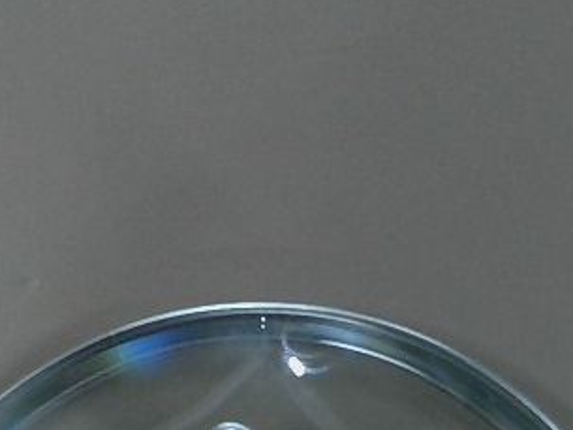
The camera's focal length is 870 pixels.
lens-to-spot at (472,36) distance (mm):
232
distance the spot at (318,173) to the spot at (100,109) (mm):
56
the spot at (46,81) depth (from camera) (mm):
215
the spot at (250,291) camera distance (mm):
211
